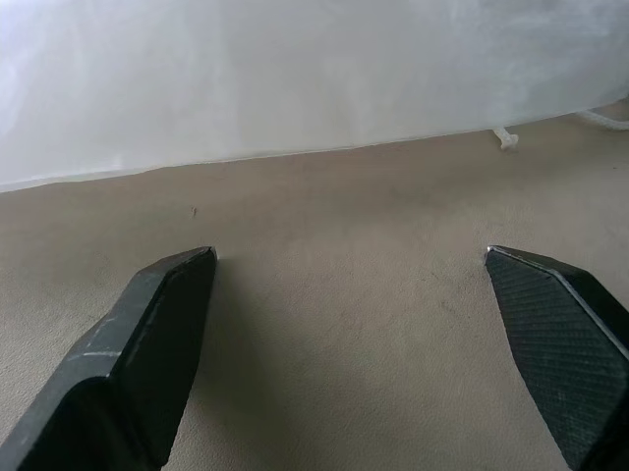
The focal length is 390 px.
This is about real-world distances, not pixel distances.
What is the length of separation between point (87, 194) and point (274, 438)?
0.08 metres

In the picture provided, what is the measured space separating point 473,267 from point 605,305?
0.04 meters

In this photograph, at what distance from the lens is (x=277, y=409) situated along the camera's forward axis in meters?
0.08

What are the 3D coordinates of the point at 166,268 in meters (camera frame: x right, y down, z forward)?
(-0.029, 0.006, 0.076)

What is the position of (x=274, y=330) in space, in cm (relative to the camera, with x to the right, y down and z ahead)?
(-1.0, 2.3, 9.4)

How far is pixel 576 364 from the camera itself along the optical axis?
0.07 m

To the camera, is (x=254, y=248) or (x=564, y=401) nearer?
(x=564, y=401)

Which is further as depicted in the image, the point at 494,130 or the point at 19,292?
the point at 494,130

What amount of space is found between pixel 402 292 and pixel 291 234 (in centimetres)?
3.5

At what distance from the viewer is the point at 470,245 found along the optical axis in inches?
4.49

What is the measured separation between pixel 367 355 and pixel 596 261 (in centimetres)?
7.7

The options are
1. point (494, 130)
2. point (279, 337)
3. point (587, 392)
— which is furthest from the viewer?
point (494, 130)

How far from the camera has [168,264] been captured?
0.08 m

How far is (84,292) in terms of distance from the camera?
9.4cm

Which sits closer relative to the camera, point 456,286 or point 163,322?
point 163,322

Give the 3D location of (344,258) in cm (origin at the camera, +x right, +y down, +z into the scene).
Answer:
(0.8, 0.6, 10.8)

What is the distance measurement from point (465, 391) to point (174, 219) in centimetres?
8.6

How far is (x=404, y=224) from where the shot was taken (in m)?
0.12

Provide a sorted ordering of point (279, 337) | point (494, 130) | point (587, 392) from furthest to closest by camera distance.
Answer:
point (494, 130), point (279, 337), point (587, 392)

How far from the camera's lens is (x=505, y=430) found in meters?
0.08

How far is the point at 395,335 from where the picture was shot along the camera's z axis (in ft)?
0.31

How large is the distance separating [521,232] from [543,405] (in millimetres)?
58

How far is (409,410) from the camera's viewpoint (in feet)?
0.28
